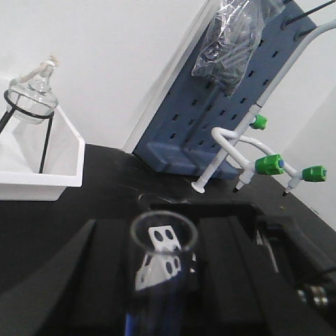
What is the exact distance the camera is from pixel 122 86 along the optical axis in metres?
0.805

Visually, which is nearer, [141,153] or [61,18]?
[61,18]

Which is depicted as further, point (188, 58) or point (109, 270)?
point (188, 58)

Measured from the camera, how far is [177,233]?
4.23 inches

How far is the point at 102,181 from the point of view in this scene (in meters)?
0.752

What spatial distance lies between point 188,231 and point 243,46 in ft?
2.655

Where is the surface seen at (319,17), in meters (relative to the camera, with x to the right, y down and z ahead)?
(0.466, -0.462, 1.053)

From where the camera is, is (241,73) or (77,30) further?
(241,73)

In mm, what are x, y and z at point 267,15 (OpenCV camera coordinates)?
(249, -381, 855)

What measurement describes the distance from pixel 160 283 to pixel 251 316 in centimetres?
3.1

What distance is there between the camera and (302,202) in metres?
1.480

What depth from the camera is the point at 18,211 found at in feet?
1.772

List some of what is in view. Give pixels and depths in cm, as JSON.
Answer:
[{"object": "blue pegboard", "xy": [230, 105], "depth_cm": 103.9}]

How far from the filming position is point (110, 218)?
65.8cm

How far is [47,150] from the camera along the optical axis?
62.7 centimetres

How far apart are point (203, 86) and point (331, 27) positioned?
12.78 inches

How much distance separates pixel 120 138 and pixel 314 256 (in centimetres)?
71.9

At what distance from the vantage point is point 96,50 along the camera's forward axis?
70.7 centimetres
